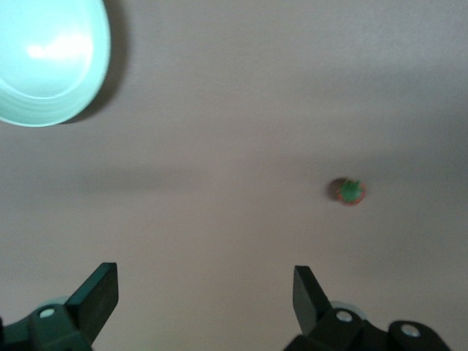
Query: What vertical offset, in the gripper frame, lies between the plate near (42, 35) and the gripper's approach axis?
(A) 0.193 metres down
(B) 0.193 metres up
Result: (B) 0.193 metres up
Query: Identify whether the plate is left or right of the gripper in the image.
(A) right
(B) left
Result: (B) left
Query: Is the plate still farther away than 0.3 metres along the line the tool tip is pointing?
(A) Yes
(B) No
Result: (B) No
